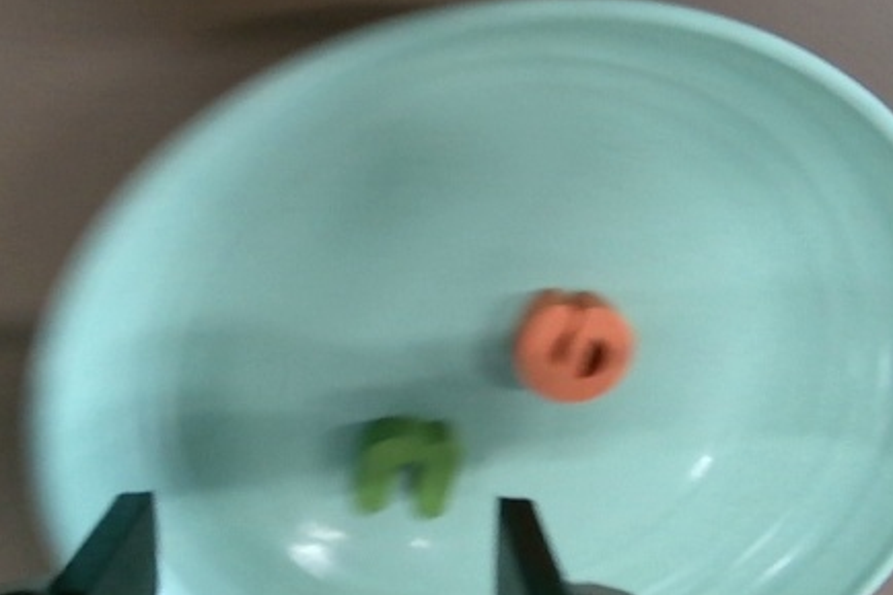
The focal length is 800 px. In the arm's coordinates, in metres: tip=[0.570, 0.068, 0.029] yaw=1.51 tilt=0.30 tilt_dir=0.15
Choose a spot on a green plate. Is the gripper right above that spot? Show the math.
Green plate: at (791, 178)
Going straight down, the gripper lands at: (329, 448)
Error right in the image ≈ 0.096 m
Error up in the image ≈ 0.067 m
Image right, in the arm's axes = (cos(yaw), sin(yaw)) = (cos(1.51), sin(1.51)) = (0.061, 0.998)
Image up, in the arm's axes = (-sin(yaw), cos(yaw)) = (-0.998, 0.061)
Move = error right * image right + error up * image up = 0.096 * (0.061, 0.998) + 0.067 * (-0.998, 0.061) = (-0.061, 0.100) m
Goal = tip + move = (0.570, 0.068) + (-0.061, 0.100) = (0.509, 0.168) m
Length of the move = sqrt((-0.061)^2 + 0.100^2) = 0.117 m
Lined up (within 0.02 m)? 0.117 >= 0.02, so no
